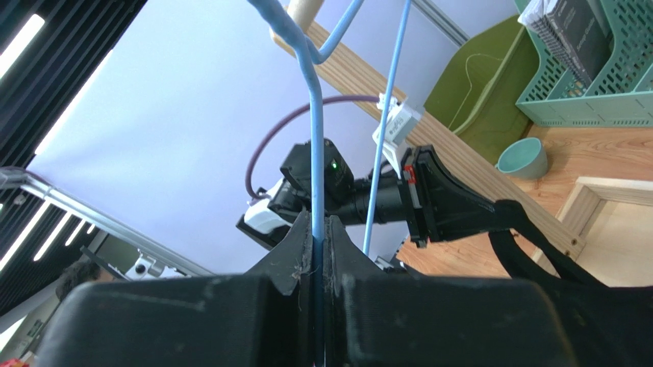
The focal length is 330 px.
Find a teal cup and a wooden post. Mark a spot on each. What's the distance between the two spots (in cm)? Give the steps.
Teal cup: at (522, 163), depth ≈ 71.0 cm
Wooden post: at (345, 72), depth ≈ 40.2 cm
Offset in the image plane ≈ 41.8 cm
Depth offset = 71.0 - 40.2 = 30.8 cm
Straight-line distance = √(offset in the image plane² + depth offset²) = √(41.8² + 30.8²) = 51.9 cm
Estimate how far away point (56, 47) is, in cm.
268.8
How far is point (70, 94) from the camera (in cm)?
298.7
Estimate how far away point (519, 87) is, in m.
0.745
